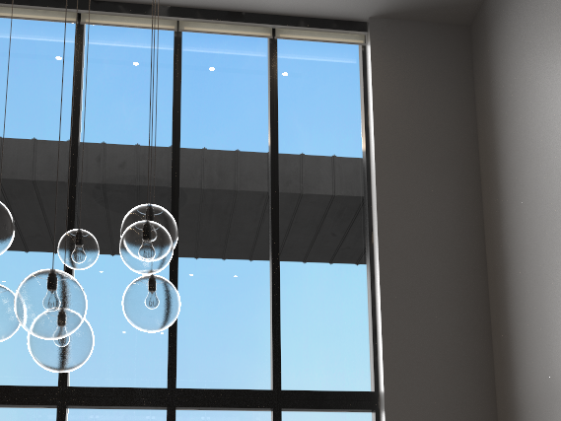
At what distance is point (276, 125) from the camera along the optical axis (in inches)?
311

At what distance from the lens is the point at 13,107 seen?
7.74 metres

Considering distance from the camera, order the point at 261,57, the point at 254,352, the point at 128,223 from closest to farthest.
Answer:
the point at 128,223, the point at 254,352, the point at 261,57

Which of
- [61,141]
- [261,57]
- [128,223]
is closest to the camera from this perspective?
[128,223]

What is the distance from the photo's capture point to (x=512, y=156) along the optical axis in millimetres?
7111

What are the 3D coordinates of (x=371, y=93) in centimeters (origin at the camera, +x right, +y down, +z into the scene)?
(81, -102, 800)

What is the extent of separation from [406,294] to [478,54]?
7.72 feet

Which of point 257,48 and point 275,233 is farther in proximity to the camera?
point 257,48

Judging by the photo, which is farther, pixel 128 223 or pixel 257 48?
pixel 257 48

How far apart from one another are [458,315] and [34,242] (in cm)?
361

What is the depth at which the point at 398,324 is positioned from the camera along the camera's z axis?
281 inches

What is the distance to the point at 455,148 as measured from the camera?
7.86 metres

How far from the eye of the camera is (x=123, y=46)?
8.13 m

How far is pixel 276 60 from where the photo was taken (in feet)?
26.8

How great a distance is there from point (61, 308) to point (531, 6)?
5269 millimetres

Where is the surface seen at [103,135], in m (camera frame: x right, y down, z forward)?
(-1.54, -0.63, 7.75)

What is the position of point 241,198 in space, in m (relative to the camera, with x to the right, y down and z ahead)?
(-0.34, -0.09, 7.69)

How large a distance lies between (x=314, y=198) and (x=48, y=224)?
229 centimetres

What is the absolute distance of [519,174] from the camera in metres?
6.94

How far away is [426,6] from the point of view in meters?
8.14

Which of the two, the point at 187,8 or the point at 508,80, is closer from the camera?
the point at 508,80

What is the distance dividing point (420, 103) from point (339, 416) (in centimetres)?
291

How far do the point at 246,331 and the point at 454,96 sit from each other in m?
2.87
